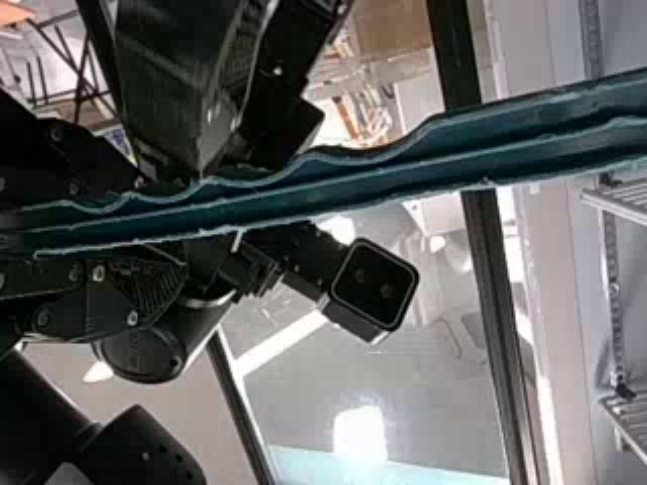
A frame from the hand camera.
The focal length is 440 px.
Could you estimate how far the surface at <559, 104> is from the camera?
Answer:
8.2 cm
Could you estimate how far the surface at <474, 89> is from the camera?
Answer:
94.7 cm
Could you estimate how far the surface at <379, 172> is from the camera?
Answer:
9.2 cm
